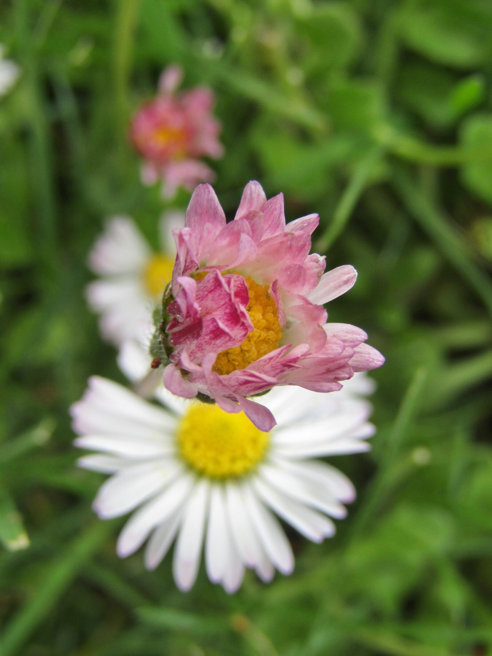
real length of the white daisy flower at (221, 475): 23 millimetres
measured depth of the white daisy flower at (221, 475): 81 millimetres
distance camera to the white petal at (191, 538): 78 millimetres
